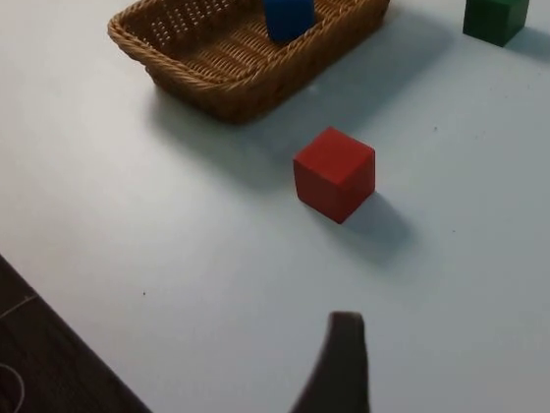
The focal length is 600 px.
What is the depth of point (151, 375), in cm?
43.2
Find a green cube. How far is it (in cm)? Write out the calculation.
Location: (496, 10)
Opposite edges: (466, 1), (526, 17)
Apparent span = sqrt((526 - 466)^2 + (17 - 1)^2) = 62 px
Actual span: about 7.0 cm
Distance = focal length * actual span / apparent span = 600 * 7.0 / 62 = 67.7 cm
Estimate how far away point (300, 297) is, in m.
0.466
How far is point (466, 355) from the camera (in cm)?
42.5
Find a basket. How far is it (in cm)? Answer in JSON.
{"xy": [197, 34], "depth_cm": 69.1}
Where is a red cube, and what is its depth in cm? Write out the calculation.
Location: (335, 167)
Opposite edges: (305, 203), (363, 144)
Apparent span = sqrt((363 - 305)^2 + (203 - 144)^2) = 83 px
Actual span: about 7.2 cm
Distance = focal length * actual span / apparent span = 600 * 7.2 / 83 = 52.0 cm
